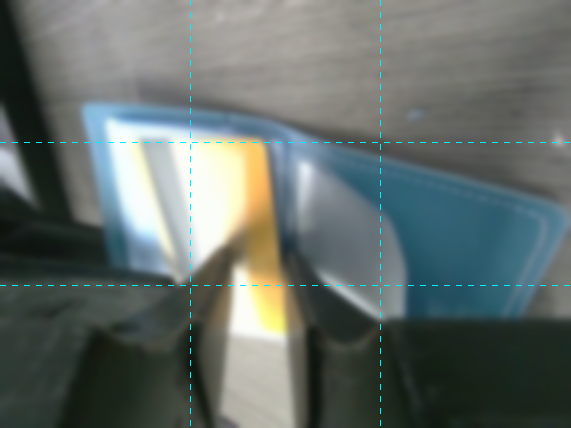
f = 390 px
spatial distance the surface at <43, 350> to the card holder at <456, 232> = 100 mm.
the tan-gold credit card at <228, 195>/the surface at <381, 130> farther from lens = The tan-gold credit card at <228, 195>.
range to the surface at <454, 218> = 105 mm.
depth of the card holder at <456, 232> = 106 mm.
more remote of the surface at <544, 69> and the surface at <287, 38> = The surface at <287, 38>.
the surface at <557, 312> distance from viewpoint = 104 mm.
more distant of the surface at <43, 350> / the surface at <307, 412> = The surface at <307, 412>.
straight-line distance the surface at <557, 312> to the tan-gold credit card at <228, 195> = 103 mm.
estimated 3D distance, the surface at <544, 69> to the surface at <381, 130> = 39 mm.
